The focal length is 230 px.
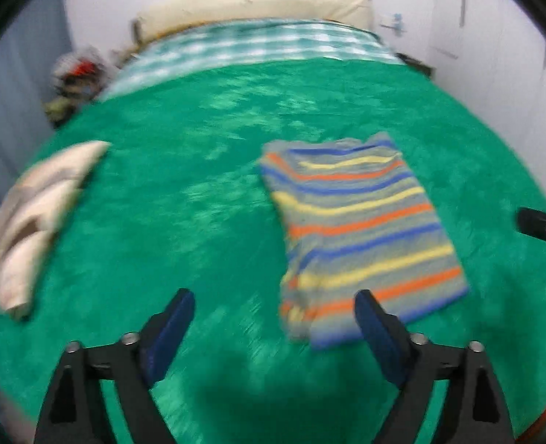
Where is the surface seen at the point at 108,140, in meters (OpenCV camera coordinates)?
(-0.428, -0.216, 0.448)

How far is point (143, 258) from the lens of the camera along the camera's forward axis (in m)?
0.232

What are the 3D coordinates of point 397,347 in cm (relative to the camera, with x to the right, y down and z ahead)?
(4.8, 4.7, 6.7)

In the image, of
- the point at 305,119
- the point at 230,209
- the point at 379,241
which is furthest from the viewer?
the point at 305,119

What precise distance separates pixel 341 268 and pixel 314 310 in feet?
0.149

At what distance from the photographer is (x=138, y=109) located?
1.838ft

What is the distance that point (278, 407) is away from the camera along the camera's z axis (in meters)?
0.140

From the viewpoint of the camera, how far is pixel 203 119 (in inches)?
16.89

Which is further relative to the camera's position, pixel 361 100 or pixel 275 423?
pixel 361 100

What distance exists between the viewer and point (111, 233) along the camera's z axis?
0.257 m

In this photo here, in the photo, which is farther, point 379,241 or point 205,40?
point 205,40

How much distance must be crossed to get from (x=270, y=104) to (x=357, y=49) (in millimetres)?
952

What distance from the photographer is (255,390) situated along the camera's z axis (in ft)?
0.491

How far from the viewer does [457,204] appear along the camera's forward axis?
25.6cm

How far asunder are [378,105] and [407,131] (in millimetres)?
121

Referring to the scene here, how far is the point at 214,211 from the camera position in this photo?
27.0 centimetres

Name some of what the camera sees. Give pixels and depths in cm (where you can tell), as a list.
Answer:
- cream folded garment (31, 222)
- green blanket (202, 215): 26.7 cm

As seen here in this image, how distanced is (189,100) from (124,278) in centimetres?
50.9
